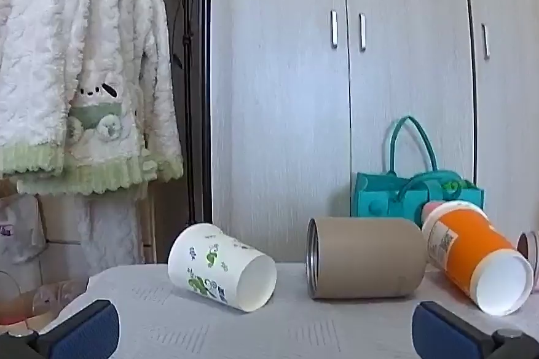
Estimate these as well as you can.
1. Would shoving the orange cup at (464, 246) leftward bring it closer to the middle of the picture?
yes
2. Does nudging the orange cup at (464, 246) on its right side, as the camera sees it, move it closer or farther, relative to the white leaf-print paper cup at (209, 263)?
closer
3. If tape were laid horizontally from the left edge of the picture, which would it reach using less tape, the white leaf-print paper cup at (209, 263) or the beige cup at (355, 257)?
the white leaf-print paper cup
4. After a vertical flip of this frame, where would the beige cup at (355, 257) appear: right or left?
right
